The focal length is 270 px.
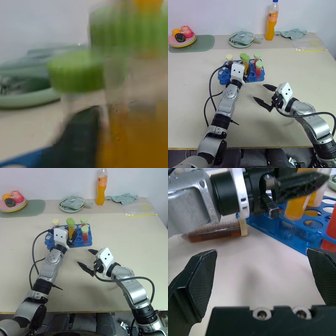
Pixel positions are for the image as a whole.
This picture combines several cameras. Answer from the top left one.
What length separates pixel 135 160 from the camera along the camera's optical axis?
0.094 m

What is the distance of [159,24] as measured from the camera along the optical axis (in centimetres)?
7.5

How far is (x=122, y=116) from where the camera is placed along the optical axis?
93 mm

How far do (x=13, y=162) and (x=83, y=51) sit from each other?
0.102m

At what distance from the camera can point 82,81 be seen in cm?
11.5

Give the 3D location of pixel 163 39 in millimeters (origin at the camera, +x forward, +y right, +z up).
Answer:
(76, 23, 13)

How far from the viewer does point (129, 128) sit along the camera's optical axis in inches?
3.63

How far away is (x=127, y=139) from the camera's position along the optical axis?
0.094 m

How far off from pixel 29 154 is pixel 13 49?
352mm

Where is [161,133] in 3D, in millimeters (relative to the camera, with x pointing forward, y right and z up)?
(88, 26, -17)

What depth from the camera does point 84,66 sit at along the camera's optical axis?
116 millimetres

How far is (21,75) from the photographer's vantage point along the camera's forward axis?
397mm

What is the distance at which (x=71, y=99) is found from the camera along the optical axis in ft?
0.414

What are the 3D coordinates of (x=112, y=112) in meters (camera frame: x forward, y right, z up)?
(0.097, 0.010, -0.010)

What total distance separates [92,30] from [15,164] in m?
0.139
